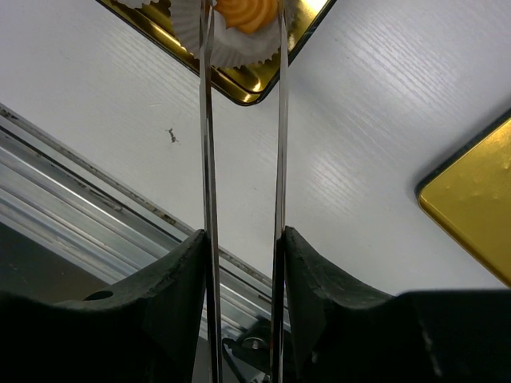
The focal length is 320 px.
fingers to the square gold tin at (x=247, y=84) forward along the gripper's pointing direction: 0.105 m
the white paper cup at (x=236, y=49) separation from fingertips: 0.126 m
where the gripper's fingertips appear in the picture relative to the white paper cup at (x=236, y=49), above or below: below
